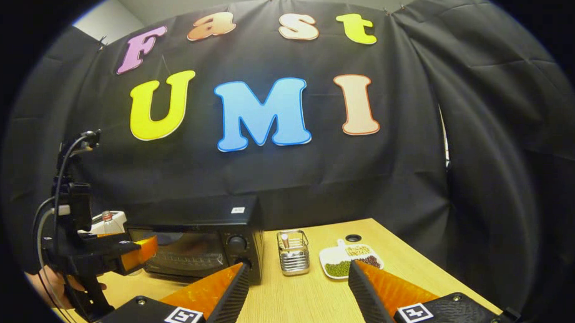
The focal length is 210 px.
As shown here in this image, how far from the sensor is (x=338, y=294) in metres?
0.30

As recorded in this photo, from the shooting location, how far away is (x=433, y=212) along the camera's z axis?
0.66 metres

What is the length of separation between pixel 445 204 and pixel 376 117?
528 millimetres

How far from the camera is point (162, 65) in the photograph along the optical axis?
2.246 feet

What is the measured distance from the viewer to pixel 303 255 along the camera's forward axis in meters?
0.41

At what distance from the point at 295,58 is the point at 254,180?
585mm

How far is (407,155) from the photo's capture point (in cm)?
71.2

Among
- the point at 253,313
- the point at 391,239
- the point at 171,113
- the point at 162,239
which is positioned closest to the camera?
the point at 253,313

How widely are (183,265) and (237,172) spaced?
1.384 ft

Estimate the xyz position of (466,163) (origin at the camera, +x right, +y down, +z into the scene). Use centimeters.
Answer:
(72.3, -2.3, 57.2)

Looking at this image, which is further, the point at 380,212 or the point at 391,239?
the point at 380,212

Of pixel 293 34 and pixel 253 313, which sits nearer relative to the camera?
pixel 253 313

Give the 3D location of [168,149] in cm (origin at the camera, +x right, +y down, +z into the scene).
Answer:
(-46.8, -6.7, 69.0)

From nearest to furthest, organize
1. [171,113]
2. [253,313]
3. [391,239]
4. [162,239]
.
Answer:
[253,313] → [162,239] → [391,239] → [171,113]

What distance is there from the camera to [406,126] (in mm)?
716

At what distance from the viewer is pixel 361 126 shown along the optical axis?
2.394 feet

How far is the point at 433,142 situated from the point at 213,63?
3.295ft

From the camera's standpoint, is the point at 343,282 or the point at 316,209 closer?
the point at 343,282

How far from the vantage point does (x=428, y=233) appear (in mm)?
646

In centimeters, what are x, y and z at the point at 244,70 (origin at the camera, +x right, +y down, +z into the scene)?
(-17.3, -41.7, 71.7)

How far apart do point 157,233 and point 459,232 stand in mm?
1051

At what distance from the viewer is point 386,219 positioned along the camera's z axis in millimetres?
700

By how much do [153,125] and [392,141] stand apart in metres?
0.97
